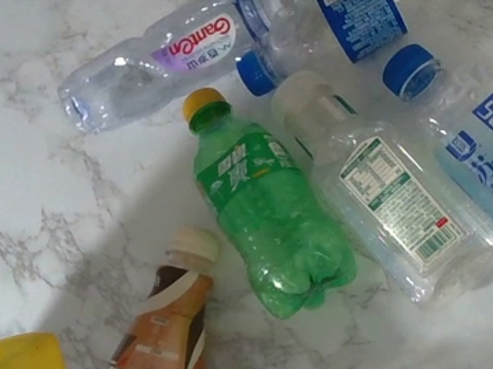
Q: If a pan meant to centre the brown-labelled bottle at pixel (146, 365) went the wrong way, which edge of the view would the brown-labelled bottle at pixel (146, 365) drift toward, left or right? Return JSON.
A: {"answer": "left"}
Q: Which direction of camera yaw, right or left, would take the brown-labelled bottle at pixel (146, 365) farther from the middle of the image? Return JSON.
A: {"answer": "right"}
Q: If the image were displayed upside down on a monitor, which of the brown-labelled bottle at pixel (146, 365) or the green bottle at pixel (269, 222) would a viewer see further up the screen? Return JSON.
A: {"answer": "the brown-labelled bottle"}
